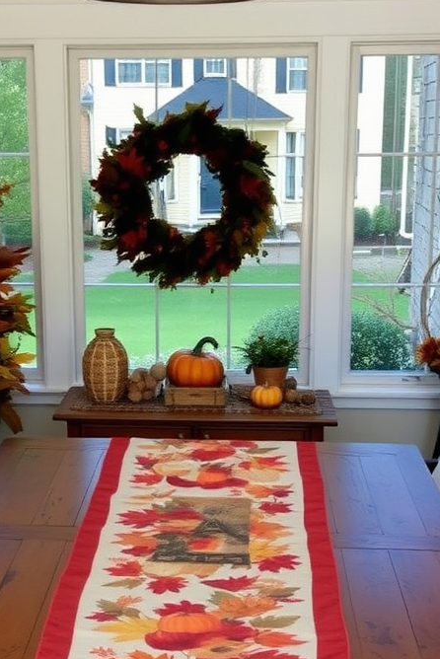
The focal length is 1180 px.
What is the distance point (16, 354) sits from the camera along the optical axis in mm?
4395

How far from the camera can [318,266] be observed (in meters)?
5.02

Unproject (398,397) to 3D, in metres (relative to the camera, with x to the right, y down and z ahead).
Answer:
(0.77, 0.29, 5.11)

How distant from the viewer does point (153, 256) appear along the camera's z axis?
463 cm

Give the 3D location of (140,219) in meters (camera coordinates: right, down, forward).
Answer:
(-0.31, -0.42, 4.57)

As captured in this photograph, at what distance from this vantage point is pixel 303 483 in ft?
10.3

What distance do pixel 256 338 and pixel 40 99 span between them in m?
1.33

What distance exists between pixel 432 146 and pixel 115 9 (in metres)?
1.42

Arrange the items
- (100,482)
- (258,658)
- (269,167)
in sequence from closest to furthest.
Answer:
(258,658), (100,482), (269,167)

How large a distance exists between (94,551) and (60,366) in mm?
2606

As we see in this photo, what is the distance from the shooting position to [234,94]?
5029mm

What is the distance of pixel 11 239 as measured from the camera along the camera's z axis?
5.11 metres

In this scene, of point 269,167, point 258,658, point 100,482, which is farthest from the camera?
point 269,167

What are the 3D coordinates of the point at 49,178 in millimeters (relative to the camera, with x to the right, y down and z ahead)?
(-712, -628, 4967)

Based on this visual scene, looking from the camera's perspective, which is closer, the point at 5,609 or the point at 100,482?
the point at 5,609

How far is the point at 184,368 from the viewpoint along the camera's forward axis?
15.2 feet

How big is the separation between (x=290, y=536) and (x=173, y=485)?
483 mm

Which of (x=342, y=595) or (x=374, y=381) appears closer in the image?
(x=342, y=595)

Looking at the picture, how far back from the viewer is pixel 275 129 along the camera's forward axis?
5023 millimetres

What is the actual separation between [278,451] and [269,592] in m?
1.07

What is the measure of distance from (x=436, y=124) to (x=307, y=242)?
713 mm

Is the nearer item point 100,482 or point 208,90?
point 100,482

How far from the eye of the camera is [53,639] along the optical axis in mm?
2150
